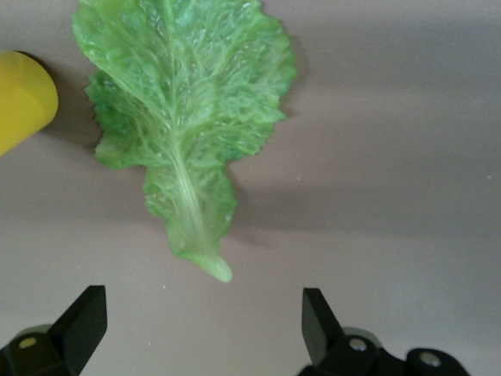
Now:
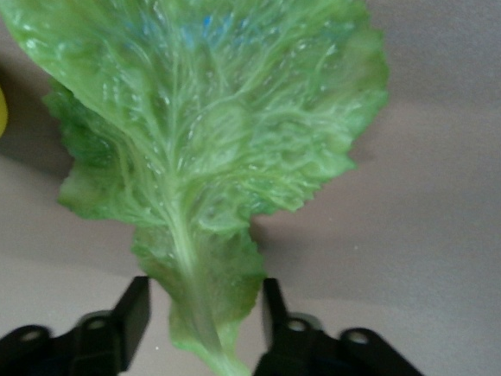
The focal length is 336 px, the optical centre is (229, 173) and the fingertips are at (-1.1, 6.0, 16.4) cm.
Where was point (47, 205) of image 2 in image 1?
[82, 171]
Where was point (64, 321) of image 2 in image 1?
[91, 271]
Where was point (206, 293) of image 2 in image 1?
[198, 214]
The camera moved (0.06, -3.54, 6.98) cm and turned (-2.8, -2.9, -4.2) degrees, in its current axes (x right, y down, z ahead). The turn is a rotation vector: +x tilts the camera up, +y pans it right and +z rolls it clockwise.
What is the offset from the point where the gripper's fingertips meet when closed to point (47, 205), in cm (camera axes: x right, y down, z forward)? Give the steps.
Same point in image 1: (82, 171)
Lens distortion: small
Without the rotation = (82, 171) rotated by (2.8, 2.9, 4.2) degrees = (103, 145)
Shift in y = 145 - 205 = -60 px
Pixels from centre = 145 - 173 = -28 px
Depth = (focal length * move down - pixels from centre * move ahead) / shift = (336 * (-3.54) - (-28) * 6.98) / (-60) = (-1189.44 - (-195.44)) / (-60) = -994 / (-60) = 16.6 cm
Right of the camera = (x - centre x) * depth / focal length = (47 - 229) * 16.6 / 336 = -9.0 cm
Down from the camera = (y - centre y) * depth / focal length = (205 - 173) * 16.6 / 336 = 1.6 cm
Offset = (right, down, depth) - fingertips = (-9.0, 1.6, 16.6) - (-1.1, 6.0, 16.4) = (-7.9, -4.4, 0.2) cm
Between the fingers? no
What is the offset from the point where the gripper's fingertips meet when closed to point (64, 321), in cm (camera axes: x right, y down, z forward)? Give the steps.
Same point in image 1: (91, 271)
Lens distortion: small
Without the rotation = (91, 271) rotated by (2.8, 2.9, 4.2) degrees = (106, 242)
Shift in y = 242 - 321 = -79 px
Pixels from centre = 242 - 173 = 69 px
Depth = (focal length * move down - pixels from centre * move ahead) / shift = (336 * (-3.54) - 69 * 6.98) / (-79) = (-1189.44 - 481.62) / (-79) = -1671.06 / (-79) = 21.2 cm
Right of the camera ≈ -10.5 cm
Down from the camera ≈ 9.4 cm
Offset = (right, down, depth) - fingertips = (-10.5, 9.4, 21.2) - (-1.1, 6.0, 16.4) = (-9.4, 3.4, 4.8) cm
Between the fingers? no
